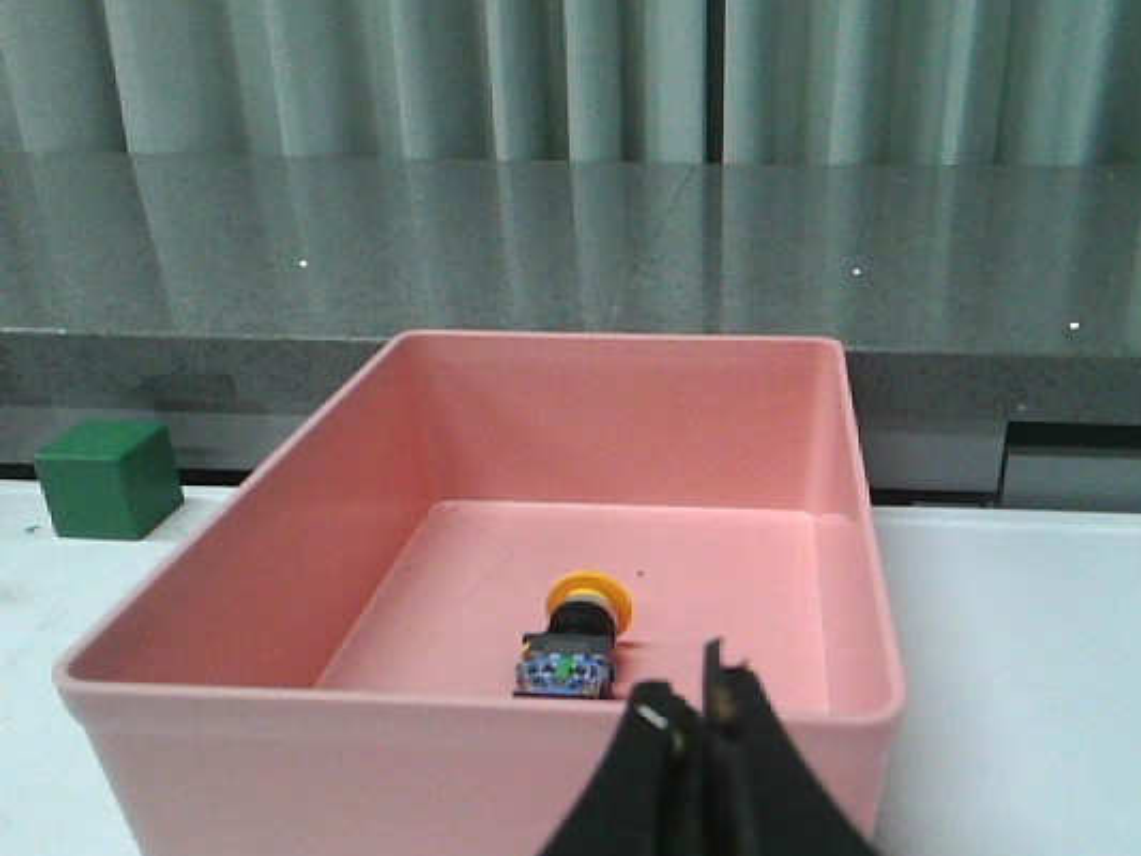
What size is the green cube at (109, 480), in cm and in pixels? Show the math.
Real size ≈ 7.0 cm
Endpoints: (94, 420), (124, 538)
Size in the image = √((124 − 94)² + (538 − 420)²) = 122 px
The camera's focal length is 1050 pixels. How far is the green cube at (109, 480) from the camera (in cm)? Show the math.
Depth = focal length × real size ÷ size in the image = 1050 × 7.0 ÷ 122 = 60.2 cm
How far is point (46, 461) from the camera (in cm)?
55.6
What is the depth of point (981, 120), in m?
1.120
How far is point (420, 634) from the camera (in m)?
0.485
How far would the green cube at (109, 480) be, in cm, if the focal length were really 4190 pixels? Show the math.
Depth = focal length × real size ÷ size in the image = 4190 × 7.0 ÷ 122 = 240.4 cm
